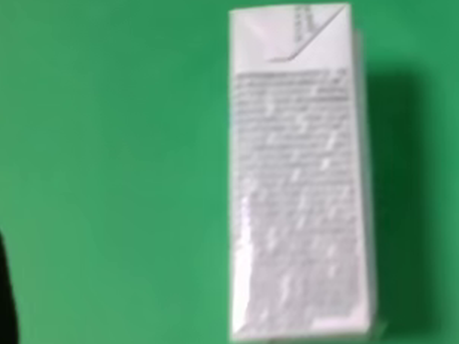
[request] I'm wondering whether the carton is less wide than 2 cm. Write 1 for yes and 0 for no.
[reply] 0
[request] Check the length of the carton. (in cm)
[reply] Roughly 10.4 cm
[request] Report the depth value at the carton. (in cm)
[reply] Roughly 27.9 cm
